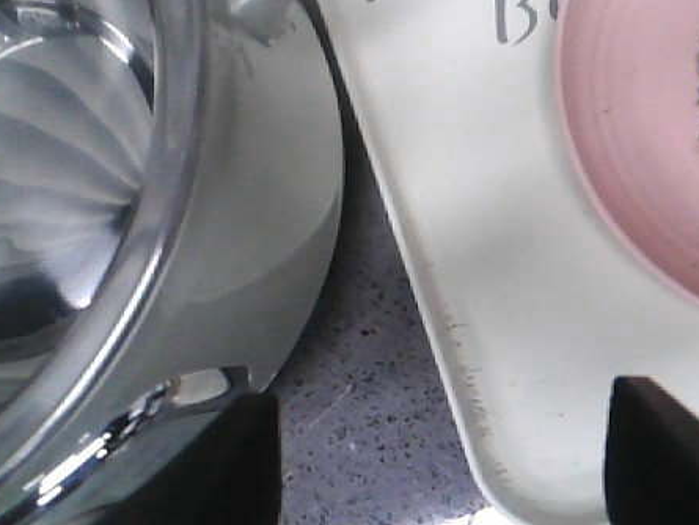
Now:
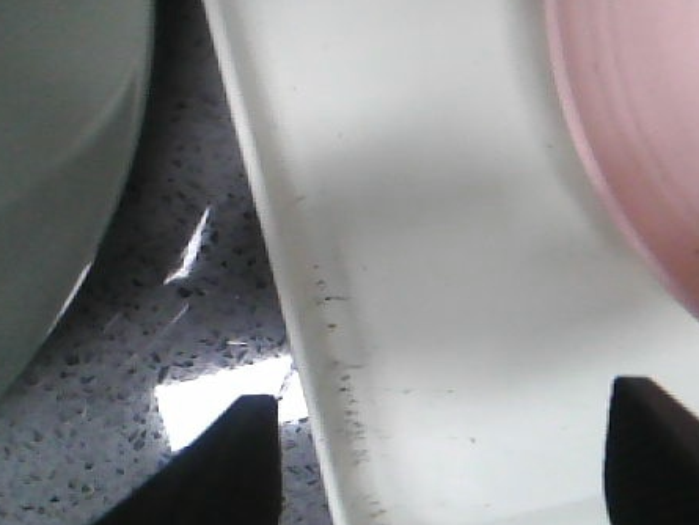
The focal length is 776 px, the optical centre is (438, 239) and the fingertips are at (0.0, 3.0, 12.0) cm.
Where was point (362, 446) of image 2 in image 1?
[486, 424]
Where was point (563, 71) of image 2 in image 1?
[580, 163]
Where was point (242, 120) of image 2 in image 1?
[393, 218]
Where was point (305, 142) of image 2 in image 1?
[431, 227]
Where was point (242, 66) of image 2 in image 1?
[392, 187]
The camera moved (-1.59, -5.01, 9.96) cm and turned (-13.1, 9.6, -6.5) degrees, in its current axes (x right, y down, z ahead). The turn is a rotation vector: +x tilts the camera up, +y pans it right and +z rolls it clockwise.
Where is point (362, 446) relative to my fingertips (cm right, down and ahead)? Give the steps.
In image 1: (486, 424)
Lens distortion: small
With the camera's turn undone = (486, 424) rotated by (13.1, -9.6, 6.5) degrees = (345, 240)
Disparity in y = 240 - 446 = -206 px
Pixels from centre = 240 - 239 = 1 px
Depth = (focal length * move down - pixels from centre * move ahead) / disparity = (776 * (-5.01) - 1 * 9.96) / (-206) = (-3887.76 - 9.96) / (-206) = -3897.72 / (-206) = 18.9 cm
Right of the camera = (x - centre x) * depth / focal length = (362 - 438) * 18.9 / 776 = -1.9 cm
Down from the camera = (y - centre y) * depth / focal length = (446 - 239) * 18.9 / 776 = 5.0 cm
Offset = (right, down, depth) - fingertips = (-1.9, 5.0, 18.9) - (0.0, 3.0, 12.0) = (-1.9, 2.0, 6.9) cm
Between the fingers? no
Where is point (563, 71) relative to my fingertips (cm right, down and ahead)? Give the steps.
In image 1: (580, 163)
Lens distortion: small
With the camera's turn undone = (580, 163) rotated by (13.1, -9.6, 6.5) degrees = (470, -10)
Disparity in x = 470 - 563 = -93 px
Pixels from centre = 470 - 438 = 32 px
Depth = (focal length * move right - pixels from centre * move ahead) / disparity = (776 * (-1.59) - 32 * 9.96) / (-93) = (-1233.84 - 318.72) / (-93) = -1552.56 / (-93) = 16.7 cm
Right of the camera = (x - centre x) * depth / focal length = (563 - 438) * 16.7 / 776 = 2.7 cm
Down from the camera = (y - centre y) * depth / focal length = (71 - 239) * 16.7 / 776 = -3.6 cm
Offset = (right, down, depth) - fingertips = (2.7, -3.6, 16.7) - (0.0, 3.0, 12.0) = (2.7, -6.6, 4.7) cm
Between the fingers? no
